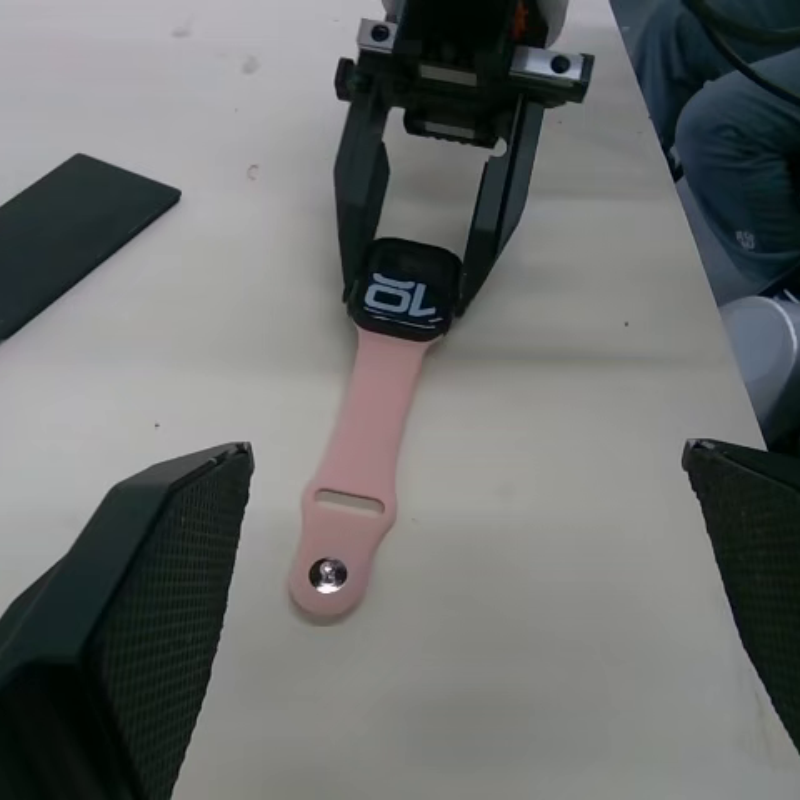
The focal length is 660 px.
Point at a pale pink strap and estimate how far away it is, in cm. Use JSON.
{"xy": [339, 542], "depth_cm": 18.1}
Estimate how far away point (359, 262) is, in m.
0.23
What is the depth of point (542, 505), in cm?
18.8
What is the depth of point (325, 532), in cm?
18.2
